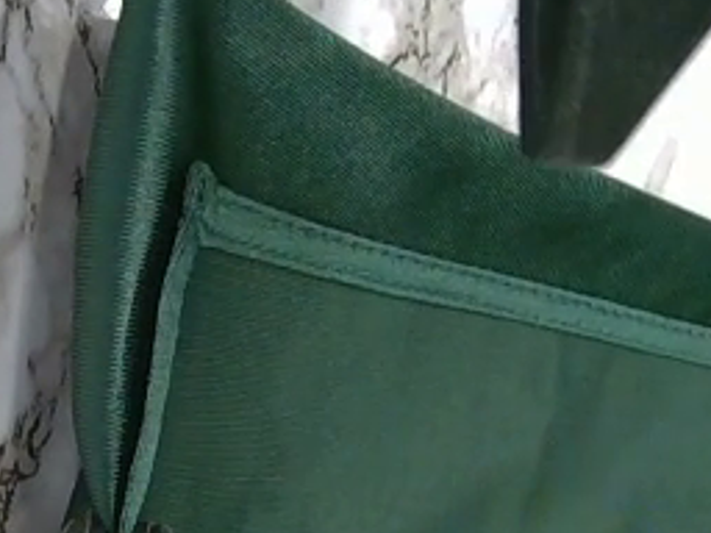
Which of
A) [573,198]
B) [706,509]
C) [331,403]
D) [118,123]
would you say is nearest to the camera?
[118,123]

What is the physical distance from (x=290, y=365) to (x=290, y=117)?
0.133 feet

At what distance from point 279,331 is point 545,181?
0.06 m

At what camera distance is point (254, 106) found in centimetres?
17.0

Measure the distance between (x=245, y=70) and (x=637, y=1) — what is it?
7.5 cm

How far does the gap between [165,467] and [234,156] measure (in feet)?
0.17

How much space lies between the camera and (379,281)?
0.633ft

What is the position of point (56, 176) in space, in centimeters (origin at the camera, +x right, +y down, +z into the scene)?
(-4.6, -1.4, 16.5)

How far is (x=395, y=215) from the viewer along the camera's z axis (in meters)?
0.19

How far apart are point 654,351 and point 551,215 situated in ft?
0.14

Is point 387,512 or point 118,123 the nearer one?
point 118,123

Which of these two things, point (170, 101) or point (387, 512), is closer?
point (170, 101)

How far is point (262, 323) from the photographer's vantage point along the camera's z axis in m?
0.18

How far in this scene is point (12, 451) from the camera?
160 millimetres

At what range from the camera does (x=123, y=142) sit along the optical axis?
0.497ft

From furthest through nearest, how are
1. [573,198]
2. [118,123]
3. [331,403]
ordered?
[573,198]
[331,403]
[118,123]

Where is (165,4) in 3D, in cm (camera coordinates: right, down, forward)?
(-2.7, -3.6, 15.4)

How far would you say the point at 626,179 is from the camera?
0.23 m

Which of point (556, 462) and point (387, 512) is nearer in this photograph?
point (387, 512)

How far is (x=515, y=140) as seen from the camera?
20.5 cm

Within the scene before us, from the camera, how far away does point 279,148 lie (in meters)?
0.18

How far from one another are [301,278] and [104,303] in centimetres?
4.5

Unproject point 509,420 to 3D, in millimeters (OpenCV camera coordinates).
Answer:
(29, 29, 212)
